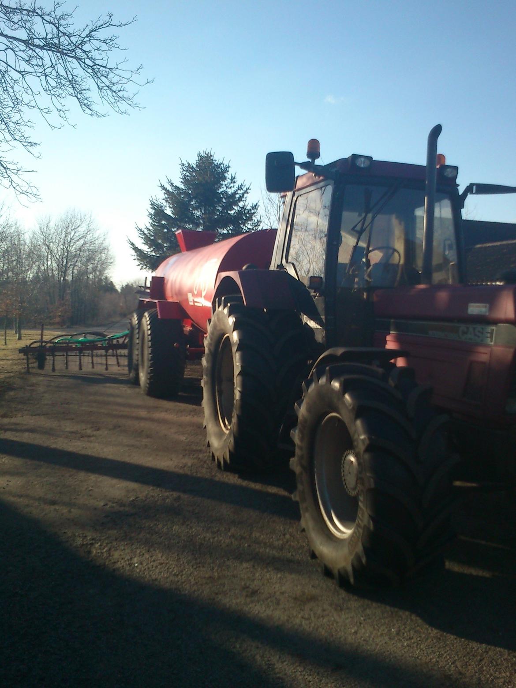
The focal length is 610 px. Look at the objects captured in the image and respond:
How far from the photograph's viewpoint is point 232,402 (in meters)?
6.16

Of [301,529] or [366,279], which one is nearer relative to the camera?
[301,529]

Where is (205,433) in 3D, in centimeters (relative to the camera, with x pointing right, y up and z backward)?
(-62, -106, -727)

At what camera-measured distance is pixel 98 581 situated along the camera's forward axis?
350cm

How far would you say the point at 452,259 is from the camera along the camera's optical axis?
4.98 metres

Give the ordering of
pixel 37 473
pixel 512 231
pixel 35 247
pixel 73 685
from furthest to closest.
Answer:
pixel 35 247
pixel 512 231
pixel 37 473
pixel 73 685

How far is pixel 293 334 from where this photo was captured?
528 centimetres

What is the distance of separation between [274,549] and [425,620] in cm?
116

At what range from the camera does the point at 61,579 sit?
3.51 m

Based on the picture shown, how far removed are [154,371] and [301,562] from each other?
6.01 m

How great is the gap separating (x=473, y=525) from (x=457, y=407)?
4.01ft

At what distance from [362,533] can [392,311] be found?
1797mm

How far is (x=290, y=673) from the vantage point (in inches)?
104

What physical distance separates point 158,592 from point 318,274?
2.68 metres

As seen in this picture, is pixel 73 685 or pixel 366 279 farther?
pixel 366 279

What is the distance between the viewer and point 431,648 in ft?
9.24

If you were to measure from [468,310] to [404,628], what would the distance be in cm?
177

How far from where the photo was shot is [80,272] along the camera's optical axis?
53.5m

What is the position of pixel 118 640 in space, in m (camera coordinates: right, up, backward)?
(-0.66, -1.40, -2.89)

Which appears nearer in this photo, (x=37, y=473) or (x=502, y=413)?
(x=502, y=413)

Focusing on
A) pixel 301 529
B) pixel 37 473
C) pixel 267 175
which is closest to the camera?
pixel 301 529

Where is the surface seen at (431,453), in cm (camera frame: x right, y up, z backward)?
(88, -55, -309)

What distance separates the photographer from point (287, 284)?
5539 mm
